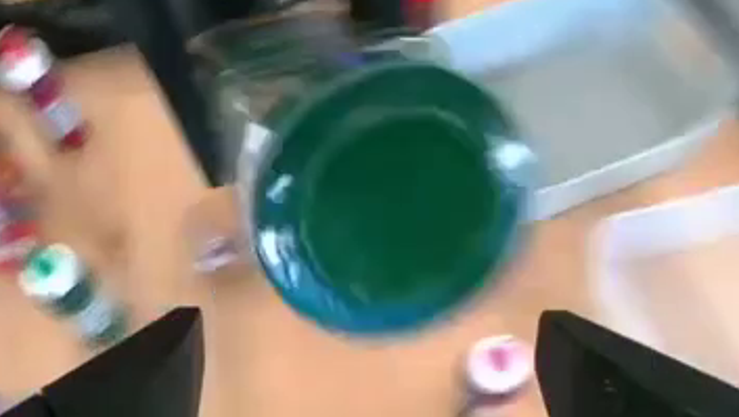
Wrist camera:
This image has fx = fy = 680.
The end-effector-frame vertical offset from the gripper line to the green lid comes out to 1.9 cm up.
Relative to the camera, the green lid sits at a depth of 10.6 cm.
